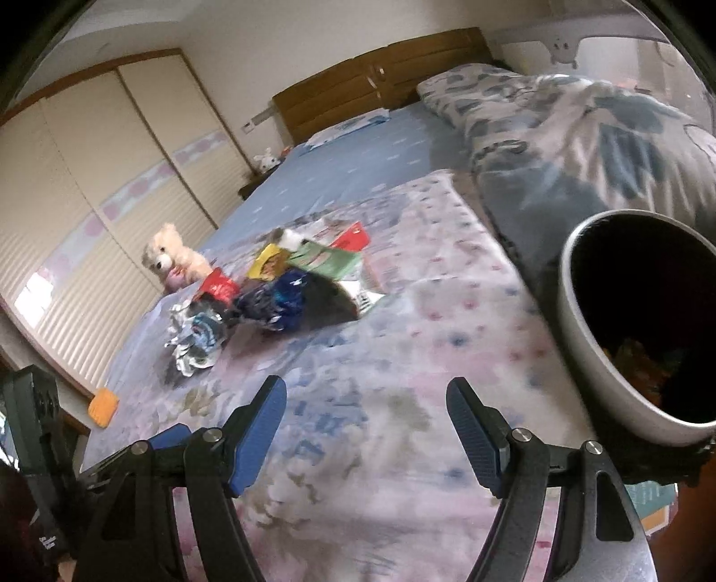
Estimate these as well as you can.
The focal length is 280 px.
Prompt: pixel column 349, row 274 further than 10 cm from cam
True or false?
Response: True

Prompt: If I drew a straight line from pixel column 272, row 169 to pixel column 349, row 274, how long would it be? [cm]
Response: About 218.0 cm

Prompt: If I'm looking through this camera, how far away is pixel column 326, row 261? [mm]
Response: About 227 mm

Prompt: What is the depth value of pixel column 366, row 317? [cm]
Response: About 22.5 cm

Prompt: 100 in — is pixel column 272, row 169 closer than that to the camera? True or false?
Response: True

